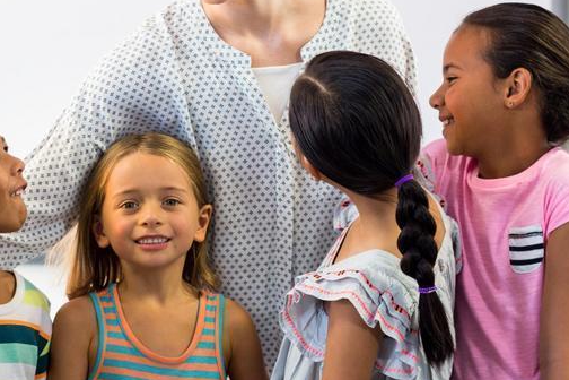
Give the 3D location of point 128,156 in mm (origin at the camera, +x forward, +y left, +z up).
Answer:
(1445, 218, 46)

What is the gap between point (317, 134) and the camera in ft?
4.22

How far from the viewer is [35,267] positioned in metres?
2.41

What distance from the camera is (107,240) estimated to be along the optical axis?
1.47 meters

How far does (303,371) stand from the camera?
134cm

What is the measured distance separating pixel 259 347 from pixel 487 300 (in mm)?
327

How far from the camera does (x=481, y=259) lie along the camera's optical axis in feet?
4.57

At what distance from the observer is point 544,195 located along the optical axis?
133 cm

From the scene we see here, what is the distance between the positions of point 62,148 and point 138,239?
189 mm

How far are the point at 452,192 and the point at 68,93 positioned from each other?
122 cm

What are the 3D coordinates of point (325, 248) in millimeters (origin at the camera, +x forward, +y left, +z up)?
(1558, -60, -85)

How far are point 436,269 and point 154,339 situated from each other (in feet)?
1.30

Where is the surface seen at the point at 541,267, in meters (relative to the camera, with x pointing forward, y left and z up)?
(1.34, -0.32, -0.09)

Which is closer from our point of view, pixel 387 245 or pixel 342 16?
pixel 387 245

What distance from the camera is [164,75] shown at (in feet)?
4.95

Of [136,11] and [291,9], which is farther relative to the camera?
[136,11]

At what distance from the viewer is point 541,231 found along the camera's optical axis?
4.36ft

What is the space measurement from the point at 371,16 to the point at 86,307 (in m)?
0.61

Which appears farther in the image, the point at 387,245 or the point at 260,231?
the point at 260,231

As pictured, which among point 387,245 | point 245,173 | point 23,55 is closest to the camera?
point 387,245

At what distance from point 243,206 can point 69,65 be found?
1.02 meters

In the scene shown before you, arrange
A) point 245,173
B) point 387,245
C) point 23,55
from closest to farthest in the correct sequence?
point 387,245, point 245,173, point 23,55

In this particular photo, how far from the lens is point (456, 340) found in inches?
55.7
